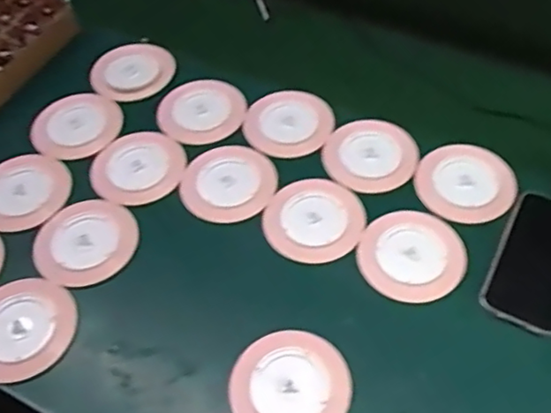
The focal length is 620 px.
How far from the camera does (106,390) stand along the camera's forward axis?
21.70 inches

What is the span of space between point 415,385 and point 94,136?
0.450m

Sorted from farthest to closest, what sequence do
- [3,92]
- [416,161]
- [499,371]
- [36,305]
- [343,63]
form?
[343,63], [3,92], [416,161], [36,305], [499,371]

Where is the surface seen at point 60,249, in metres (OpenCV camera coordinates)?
(-0.219, 0.044, 0.638)

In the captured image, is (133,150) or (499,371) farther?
(133,150)

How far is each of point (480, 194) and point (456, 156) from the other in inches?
2.07

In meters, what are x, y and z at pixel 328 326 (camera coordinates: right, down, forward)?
(0.049, 0.111, 0.570)

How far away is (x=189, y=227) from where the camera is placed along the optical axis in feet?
2.121

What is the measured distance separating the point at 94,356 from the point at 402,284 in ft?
0.965

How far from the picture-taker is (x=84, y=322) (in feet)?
1.960

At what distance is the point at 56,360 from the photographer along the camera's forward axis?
0.575 metres

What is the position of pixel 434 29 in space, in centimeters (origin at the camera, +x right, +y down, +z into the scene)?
(25.3, -28.1, 97.3)

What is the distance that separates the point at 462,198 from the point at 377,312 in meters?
0.160

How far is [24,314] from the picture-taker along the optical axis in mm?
597

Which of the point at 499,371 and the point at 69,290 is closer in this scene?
the point at 499,371

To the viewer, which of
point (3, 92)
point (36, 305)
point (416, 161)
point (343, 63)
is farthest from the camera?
point (343, 63)

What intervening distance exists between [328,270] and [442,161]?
0.592 feet

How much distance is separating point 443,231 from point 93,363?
1.165 feet

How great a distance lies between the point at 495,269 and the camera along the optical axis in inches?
22.88

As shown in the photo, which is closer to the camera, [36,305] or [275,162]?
[36,305]

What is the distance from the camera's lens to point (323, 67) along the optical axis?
975 millimetres

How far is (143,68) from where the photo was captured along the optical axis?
2.571ft

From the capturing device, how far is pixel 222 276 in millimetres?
614
